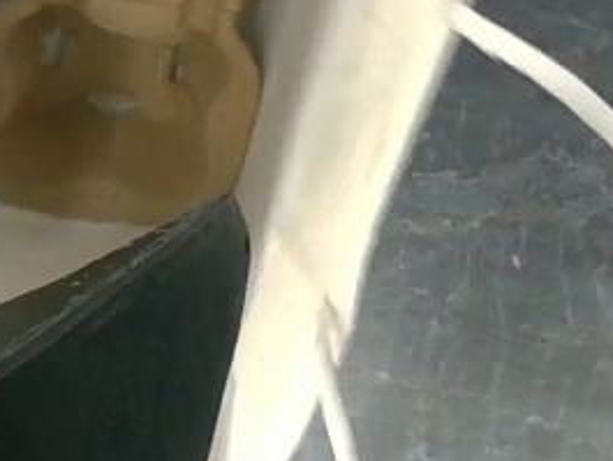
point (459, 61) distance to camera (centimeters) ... 45.3
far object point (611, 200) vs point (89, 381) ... point (611, 200)
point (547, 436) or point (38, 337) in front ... point (38, 337)
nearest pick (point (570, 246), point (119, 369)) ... point (119, 369)
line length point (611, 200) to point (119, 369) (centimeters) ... 35.5
